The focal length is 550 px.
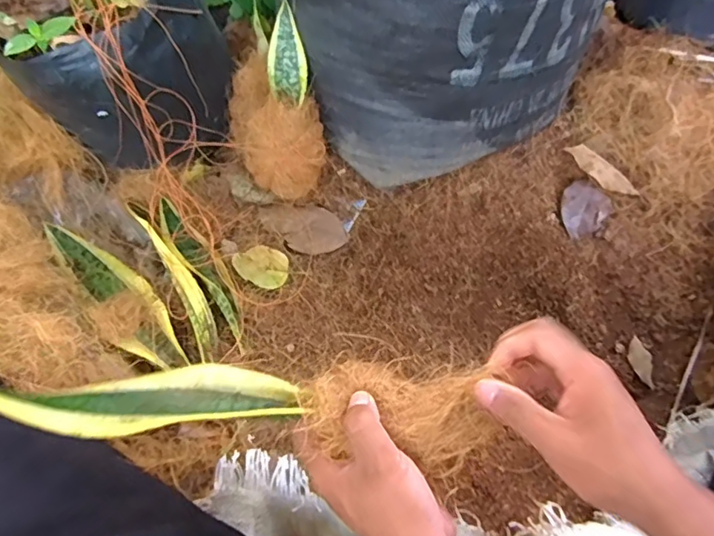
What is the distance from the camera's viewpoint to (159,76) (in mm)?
528

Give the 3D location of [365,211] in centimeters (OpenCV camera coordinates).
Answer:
(1.0, -6.9, 66.2)

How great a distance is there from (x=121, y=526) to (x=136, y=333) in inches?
7.90

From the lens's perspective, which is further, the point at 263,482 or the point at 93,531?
the point at 263,482

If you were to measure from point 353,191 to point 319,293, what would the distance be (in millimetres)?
140

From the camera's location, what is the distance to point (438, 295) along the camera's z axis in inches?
24.75

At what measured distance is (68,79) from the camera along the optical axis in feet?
1.624

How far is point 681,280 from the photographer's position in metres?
0.624

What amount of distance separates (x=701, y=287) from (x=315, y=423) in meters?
0.489

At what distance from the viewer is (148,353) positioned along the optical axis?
21.83 inches

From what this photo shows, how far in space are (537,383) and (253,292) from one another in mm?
314

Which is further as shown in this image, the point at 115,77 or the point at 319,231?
the point at 319,231

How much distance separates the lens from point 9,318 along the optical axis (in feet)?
1.635

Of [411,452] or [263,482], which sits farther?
[263,482]

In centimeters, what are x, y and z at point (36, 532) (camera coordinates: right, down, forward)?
(-24.7, 20.3, 40.8)

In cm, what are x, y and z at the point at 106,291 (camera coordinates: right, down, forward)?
(-27.9, 2.6, 59.4)

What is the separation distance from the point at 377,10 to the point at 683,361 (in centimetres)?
48.1

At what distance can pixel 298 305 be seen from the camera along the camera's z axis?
609 millimetres

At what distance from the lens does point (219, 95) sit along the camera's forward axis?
0.636m

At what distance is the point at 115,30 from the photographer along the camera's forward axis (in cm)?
48.2

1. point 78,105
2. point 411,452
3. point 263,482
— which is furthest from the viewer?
point 78,105

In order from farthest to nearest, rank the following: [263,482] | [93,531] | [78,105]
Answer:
[78,105] → [263,482] → [93,531]

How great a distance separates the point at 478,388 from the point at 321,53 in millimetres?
386
